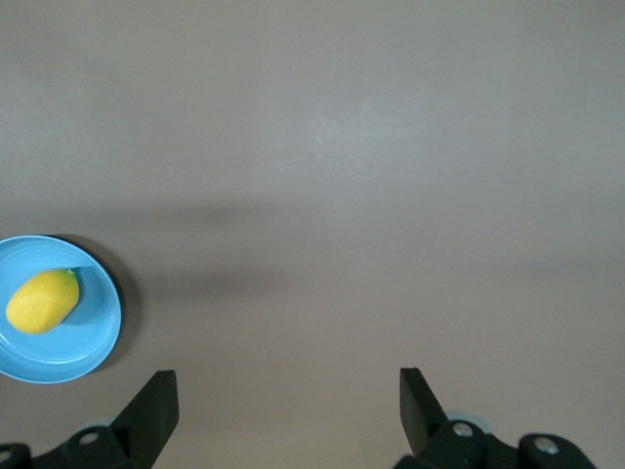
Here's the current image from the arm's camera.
Between point x=555, y=340 and the lemon located at x=42, y=301, the nearer to the camera turns out to be the lemon located at x=42, y=301.
In this image, the depth of point x=160, y=314 is roughly 0.51 meters.
As far as I can tell, the blue plate located at x=93, y=338 is 0.51 meters from the camera.
From where the picture was taken, point x=110, y=303 is about 0.50 meters away.
Point x=171, y=86 lies at roughly 0.46 meters from the camera.
The distance from the camera to point x=496, y=426 is 0.57 meters.
